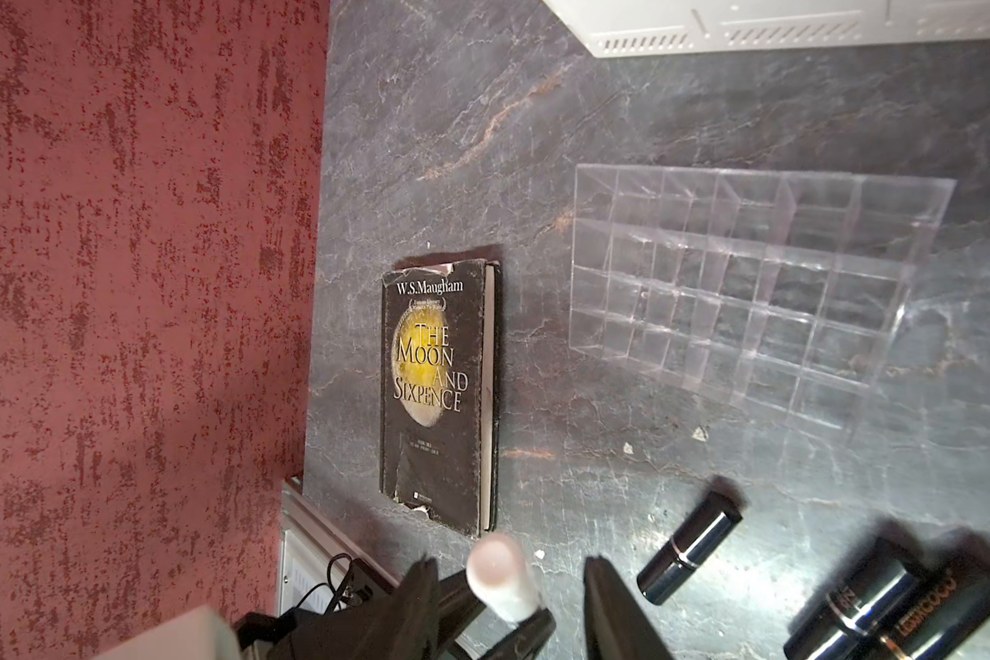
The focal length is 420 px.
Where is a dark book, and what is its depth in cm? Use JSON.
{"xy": [439, 400], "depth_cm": 37.6}
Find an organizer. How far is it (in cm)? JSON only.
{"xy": [744, 276], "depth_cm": 23.5}
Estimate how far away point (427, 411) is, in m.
0.388
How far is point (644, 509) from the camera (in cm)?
27.6
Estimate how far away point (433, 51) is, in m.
0.403
